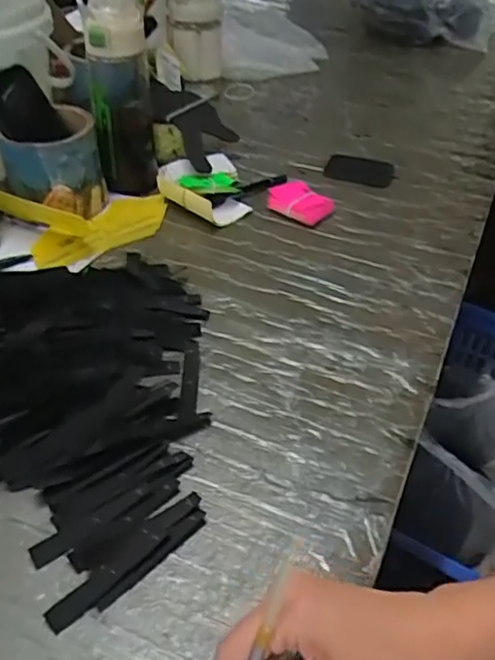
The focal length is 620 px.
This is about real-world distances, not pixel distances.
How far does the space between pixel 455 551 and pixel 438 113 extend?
665 millimetres

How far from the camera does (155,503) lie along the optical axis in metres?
0.44

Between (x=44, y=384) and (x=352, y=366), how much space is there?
0.26m

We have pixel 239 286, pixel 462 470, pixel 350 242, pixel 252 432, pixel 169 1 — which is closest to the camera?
pixel 252 432

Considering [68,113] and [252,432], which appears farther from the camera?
[68,113]

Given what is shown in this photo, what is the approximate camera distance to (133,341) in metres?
0.54

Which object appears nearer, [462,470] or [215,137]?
[462,470]

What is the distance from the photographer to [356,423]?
0.50 m

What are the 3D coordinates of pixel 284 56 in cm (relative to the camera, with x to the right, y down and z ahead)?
(6.6, -48.9, 109.4)

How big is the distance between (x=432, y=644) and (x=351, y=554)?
11.5cm

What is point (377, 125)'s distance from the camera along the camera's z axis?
0.89 meters

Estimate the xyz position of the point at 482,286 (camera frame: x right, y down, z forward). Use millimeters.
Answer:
(533, -100, 1413)

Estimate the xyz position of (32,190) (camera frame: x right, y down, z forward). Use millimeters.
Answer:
(-237, -154, 668)

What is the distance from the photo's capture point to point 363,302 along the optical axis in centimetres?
62.0

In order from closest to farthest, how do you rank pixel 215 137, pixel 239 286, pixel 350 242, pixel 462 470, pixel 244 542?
1. pixel 244 542
2. pixel 462 470
3. pixel 239 286
4. pixel 350 242
5. pixel 215 137

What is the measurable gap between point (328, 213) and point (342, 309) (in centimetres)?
16.7

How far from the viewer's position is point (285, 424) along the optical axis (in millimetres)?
501

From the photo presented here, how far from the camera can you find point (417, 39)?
44.74 inches

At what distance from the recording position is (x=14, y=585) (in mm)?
397

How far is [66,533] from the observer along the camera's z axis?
1.389ft

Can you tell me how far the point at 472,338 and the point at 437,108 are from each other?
0.39 meters

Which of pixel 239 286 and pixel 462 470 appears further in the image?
pixel 239 286

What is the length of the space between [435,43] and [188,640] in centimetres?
112.4
